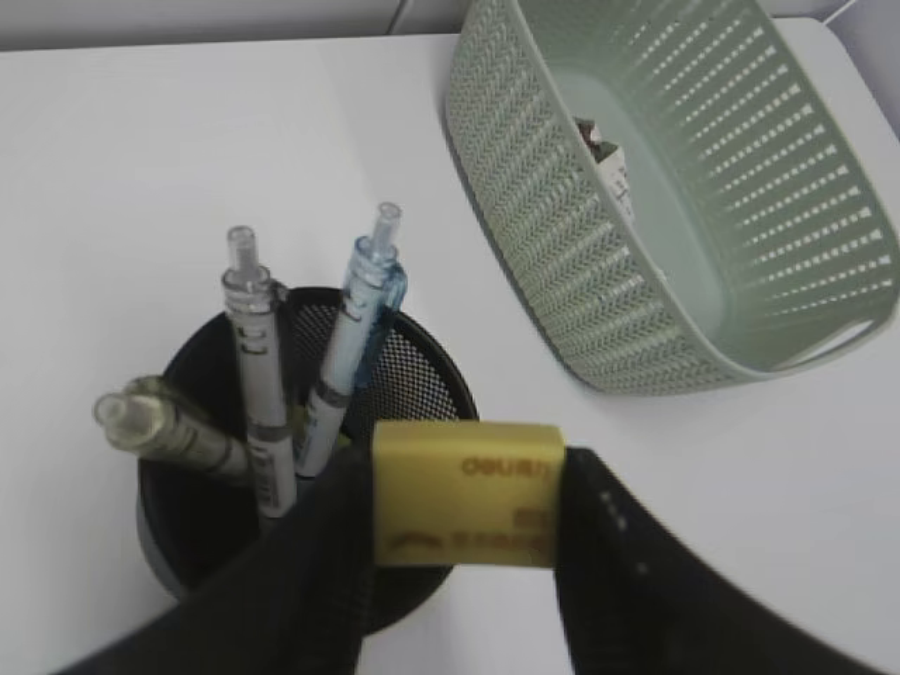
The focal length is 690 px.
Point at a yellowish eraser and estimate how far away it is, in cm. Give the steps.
Location: (467, 491)
Opposite edges: (468, 421), (468, 563)
Size in the image = 563 - 421 = 142 px
True size ~ 2.3 cm
Distance from the camera = focal length * true size / size in the image = 690 * 2.3 / 142 = 11.2 cm
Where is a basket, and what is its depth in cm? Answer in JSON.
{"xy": [751, 270], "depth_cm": 36.6}
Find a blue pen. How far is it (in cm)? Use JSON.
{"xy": [376, 277], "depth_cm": 15.5}
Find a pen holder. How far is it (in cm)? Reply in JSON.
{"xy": [194, 519], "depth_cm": 17.6}
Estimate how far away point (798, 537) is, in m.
0.347
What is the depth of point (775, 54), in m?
0.332
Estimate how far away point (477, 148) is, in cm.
31.3
